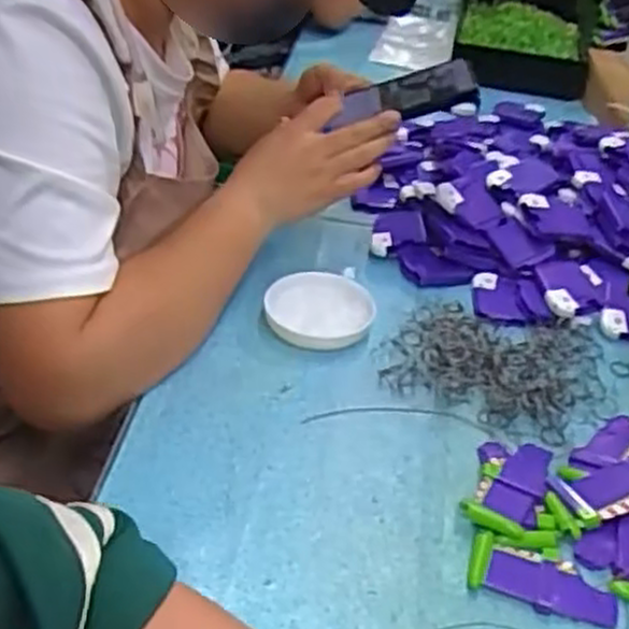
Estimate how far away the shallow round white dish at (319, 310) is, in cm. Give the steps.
Endpoints: (263, 310), (376, 310)
Real size ≈ 9.5 cm
Apparent size = 376 - 263 = 113 px
Focal length ≈ 840 px
Depth = focal length × real size / apparent size = 840 × 9.5 / 113 = 70.6 cm
